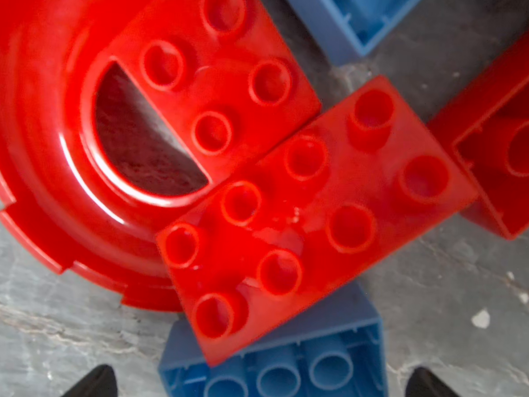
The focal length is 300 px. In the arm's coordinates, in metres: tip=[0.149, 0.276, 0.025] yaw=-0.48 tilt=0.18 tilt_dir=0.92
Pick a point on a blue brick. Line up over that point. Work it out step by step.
Blue brick: at (289, 367)
Where the gripper would land: (262, 379)
Offset right in the picture ~ 0.007 m
Offset up in the picture ~ 0.010 m
Picture right, in the arm's axes = (cos(yaw), sin(yaw)) = (cos(-0.48), sin(-0.48)) = (0.887, -0.462)
Picture up, in the arm's axes = (-sin(yaw), cos(yaw)) = (0.462, 0.887)
Move = offset right * picture right + offset up * picture up = 0.007 * (0.887, -0.462) + 0.010 * (0.462, 0.887) = (0.011, 0.006) m
Goal = tip + move = (0.149, 0.276) + (0.011, 0.006) = (0.160, 0.282) m
Distance to move = sqrt(0.011**2 + 0.006**2) = 0.013 m
Lined up to begin with (within 0.02 m)? 0.013 < 0.02, so yes
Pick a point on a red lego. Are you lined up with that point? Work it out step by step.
Red lego: at (360, 182)
Where the gripper would land: (262, 379)
Offset right in the picture ~ 0.019 m
Offset up in the picture ~ 0.063 m
Picture right, in the arm's axes = (cos(yaw), sin(yaw)) = (cos(-0.48), sin(-0.48)) = (0.887, -0.462)
Picture up, in the arm's axes = (-sin(yaw), cos(yaw)) = (0.462, 0.887)
Move = offset right * picture right + offset up * picture up = 0.019 * (0.887, -0.462) + 0.063 * (0.462, 0.887) = (0.046, 0.047) m
Goal = tip + move = (0.149, 0.276) + (0.046, 0.047) = (0.195, 0.323) m
Distance to move = sqrt(0.046**2 + 0.047**2) = 0.066 m
Lined up (within 0.02 m)? 0.066 >= 0.02, so no
